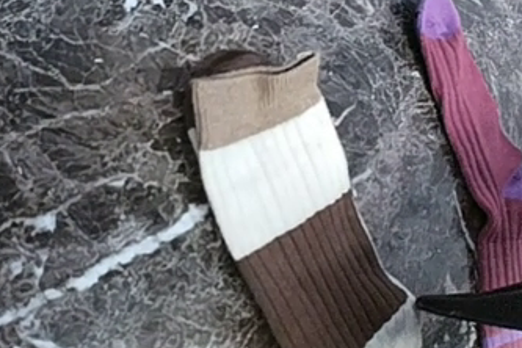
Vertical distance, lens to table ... 18.7 cm.
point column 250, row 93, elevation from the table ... 1.5 cm.
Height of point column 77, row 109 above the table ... 0.0 cm.
